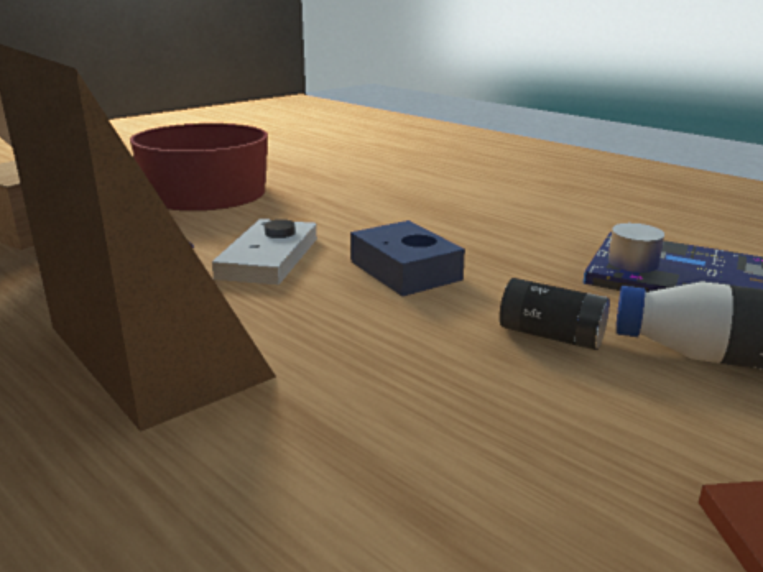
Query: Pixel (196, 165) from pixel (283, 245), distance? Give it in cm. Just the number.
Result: 15.4
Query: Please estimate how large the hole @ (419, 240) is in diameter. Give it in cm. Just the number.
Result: 2.7
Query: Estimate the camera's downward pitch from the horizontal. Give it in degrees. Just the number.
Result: 25
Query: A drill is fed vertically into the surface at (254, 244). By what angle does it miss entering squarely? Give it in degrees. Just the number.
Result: 0
